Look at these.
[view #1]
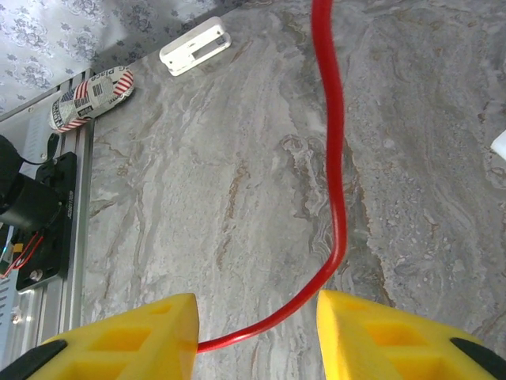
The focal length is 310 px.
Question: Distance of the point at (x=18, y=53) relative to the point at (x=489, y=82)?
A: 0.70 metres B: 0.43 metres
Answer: A

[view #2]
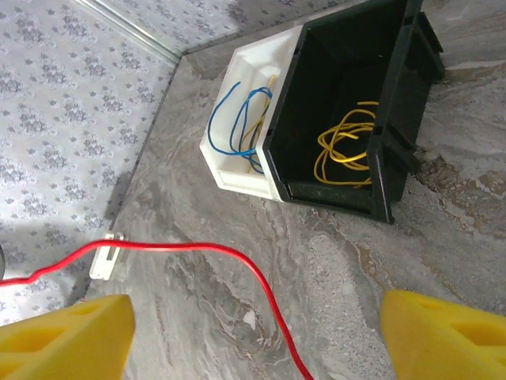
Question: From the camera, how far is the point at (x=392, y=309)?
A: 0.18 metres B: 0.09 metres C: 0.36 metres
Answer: B

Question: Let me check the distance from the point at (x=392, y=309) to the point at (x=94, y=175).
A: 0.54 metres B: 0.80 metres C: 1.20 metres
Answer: B

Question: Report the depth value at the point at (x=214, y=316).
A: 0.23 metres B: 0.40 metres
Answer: B

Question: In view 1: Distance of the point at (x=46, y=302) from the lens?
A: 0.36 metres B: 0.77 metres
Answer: A

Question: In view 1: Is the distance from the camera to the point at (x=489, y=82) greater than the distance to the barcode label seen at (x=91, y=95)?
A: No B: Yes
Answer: A

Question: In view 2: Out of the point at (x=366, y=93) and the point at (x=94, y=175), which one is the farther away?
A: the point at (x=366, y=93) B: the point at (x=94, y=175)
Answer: B

